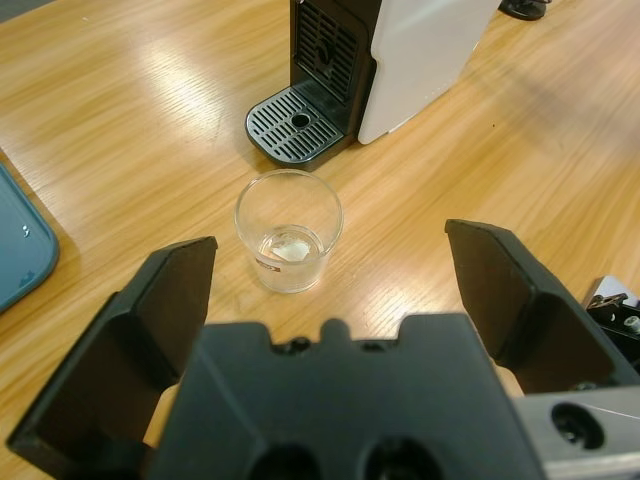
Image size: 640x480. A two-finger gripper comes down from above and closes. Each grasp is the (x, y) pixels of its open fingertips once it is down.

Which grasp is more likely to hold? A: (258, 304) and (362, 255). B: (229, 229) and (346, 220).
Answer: B

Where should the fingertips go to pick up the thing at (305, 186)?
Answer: [[229, 223], [348, 226]]

